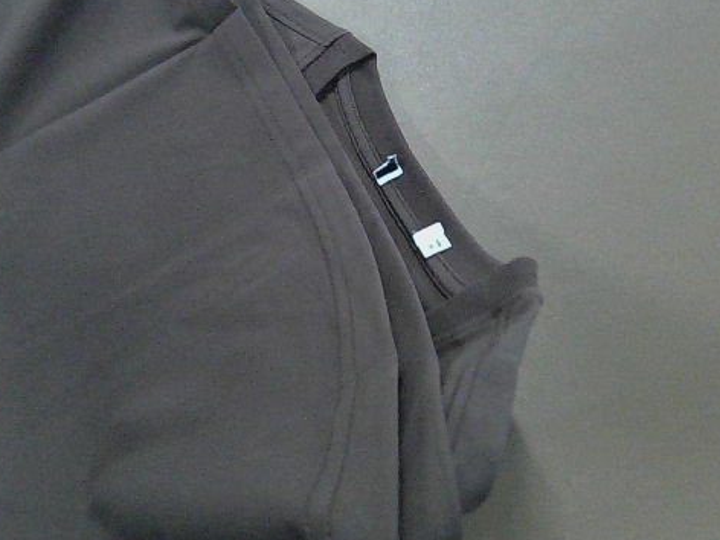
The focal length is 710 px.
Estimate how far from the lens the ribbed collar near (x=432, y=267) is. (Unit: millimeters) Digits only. 324
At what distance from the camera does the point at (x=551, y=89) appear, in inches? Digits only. 13.5
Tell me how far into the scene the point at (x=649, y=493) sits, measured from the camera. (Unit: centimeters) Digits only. 29.8
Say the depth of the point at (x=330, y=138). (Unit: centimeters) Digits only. 34.4
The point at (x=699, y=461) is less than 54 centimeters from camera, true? Yes
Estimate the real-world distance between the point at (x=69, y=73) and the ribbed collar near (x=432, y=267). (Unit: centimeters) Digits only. 22.5
